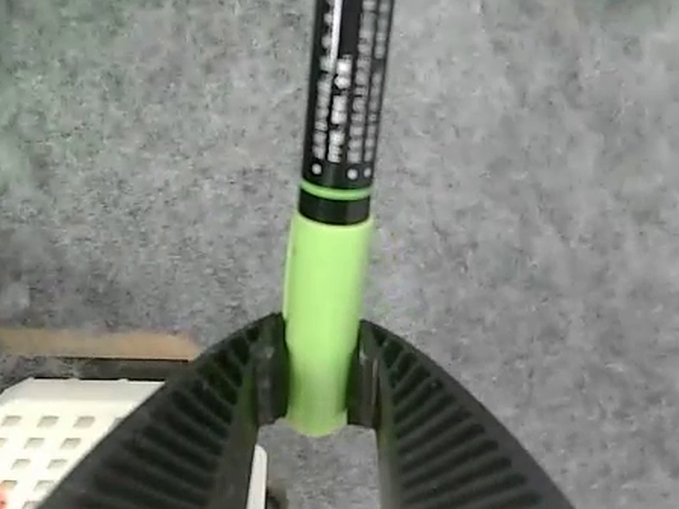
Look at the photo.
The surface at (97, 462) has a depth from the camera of 9.0 centimeters.
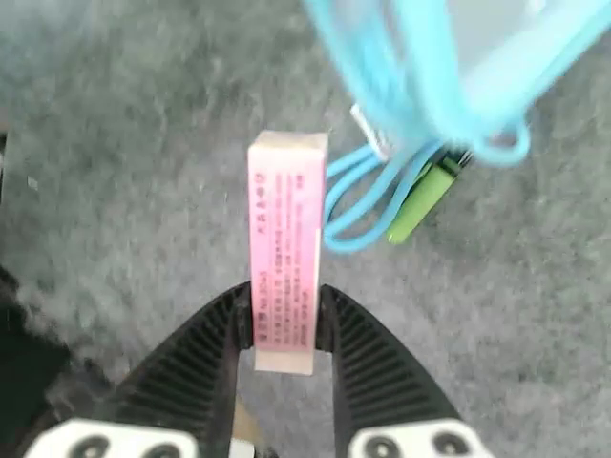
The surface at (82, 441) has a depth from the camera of 7.1 centimeters.
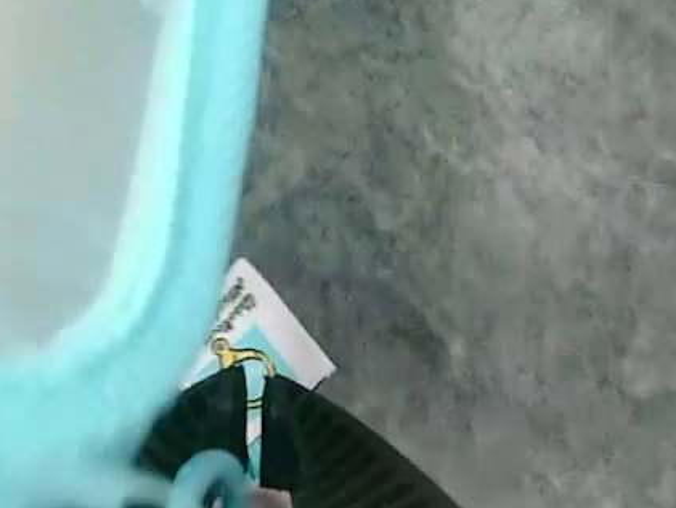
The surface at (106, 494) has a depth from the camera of 9.2 centimeters.
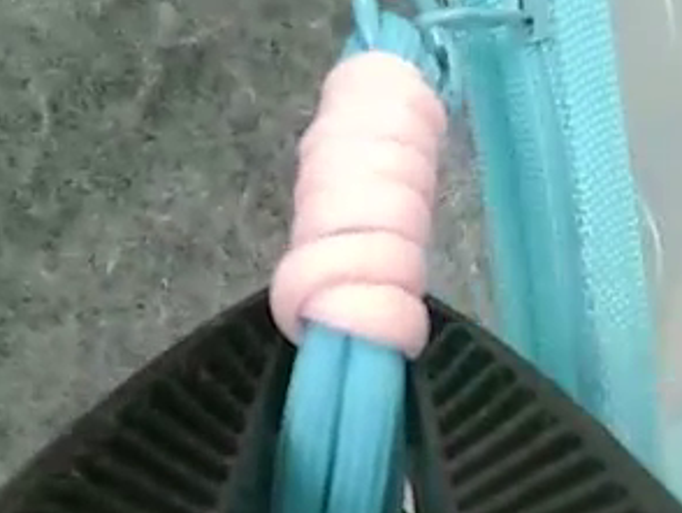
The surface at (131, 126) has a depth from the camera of 23.8 centimeters.
